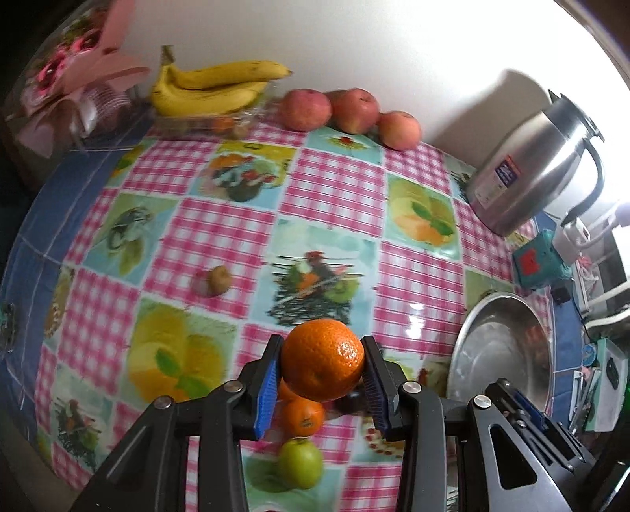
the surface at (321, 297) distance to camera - 24.0 centimeters
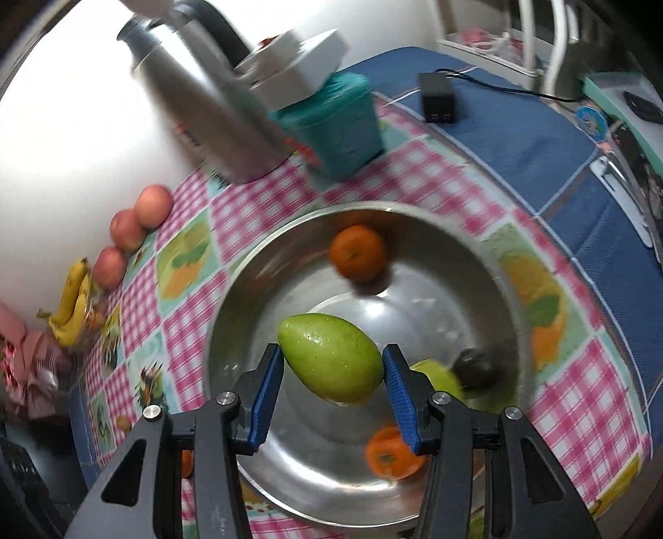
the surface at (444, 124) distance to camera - 21.7 centimeters
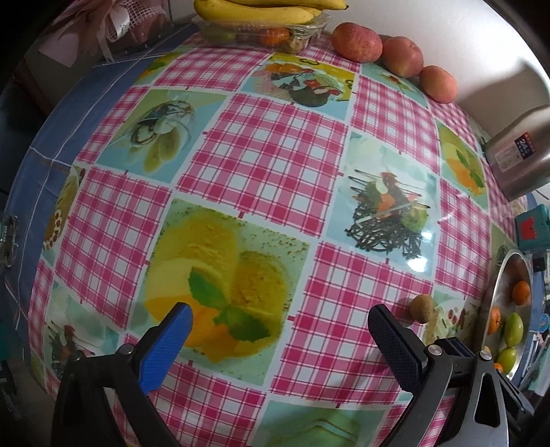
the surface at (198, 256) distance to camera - 14.7 centimeters
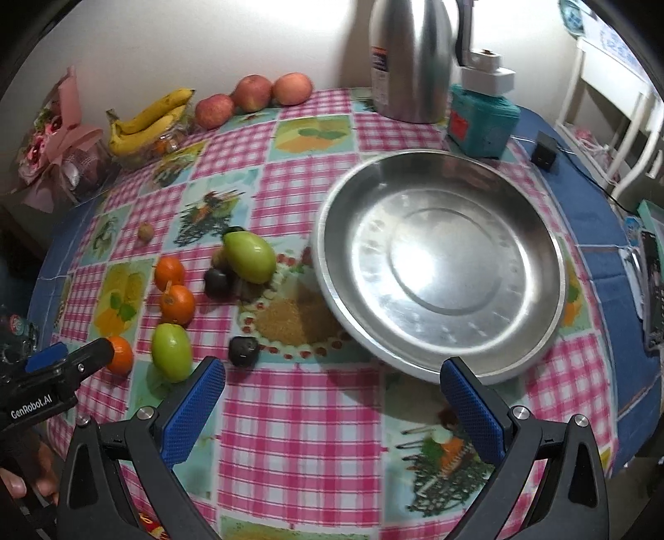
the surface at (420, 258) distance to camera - 21.5 centimeters
